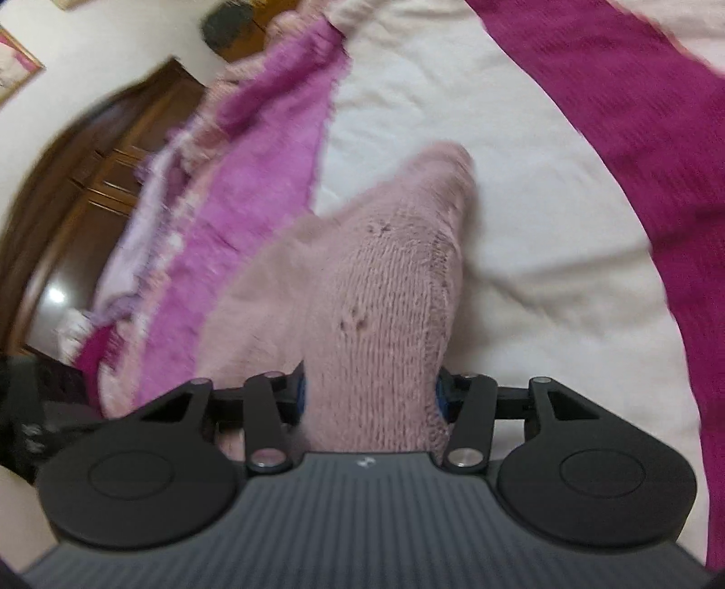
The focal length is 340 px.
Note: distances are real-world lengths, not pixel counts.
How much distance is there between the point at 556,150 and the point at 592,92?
8.8cm

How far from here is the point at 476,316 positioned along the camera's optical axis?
7.70 inches

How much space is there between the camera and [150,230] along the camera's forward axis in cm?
78.9

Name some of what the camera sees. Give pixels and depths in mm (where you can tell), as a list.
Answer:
- white sheet (521, 218): 208 mm
- dark wooden wardrobe (76, 190)

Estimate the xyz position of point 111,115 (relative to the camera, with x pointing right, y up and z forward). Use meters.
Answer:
(-1.314, 0.841, 1.194)

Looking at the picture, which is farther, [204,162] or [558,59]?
[204,162]

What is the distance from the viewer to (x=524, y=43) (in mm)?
297

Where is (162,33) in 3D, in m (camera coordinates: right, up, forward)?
(-1.457, 1.752, 1.569)

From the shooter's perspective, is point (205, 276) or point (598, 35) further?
point (205, 276)

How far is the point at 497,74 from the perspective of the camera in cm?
30.2

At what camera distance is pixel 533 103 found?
0.820 ft

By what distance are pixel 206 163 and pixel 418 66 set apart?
684mm

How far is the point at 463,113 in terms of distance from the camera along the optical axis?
0.974 feet

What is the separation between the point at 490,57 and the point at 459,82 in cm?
6.2

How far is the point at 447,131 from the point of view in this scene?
29.8 cm

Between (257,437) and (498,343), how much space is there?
152mm

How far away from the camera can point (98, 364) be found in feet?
1.991
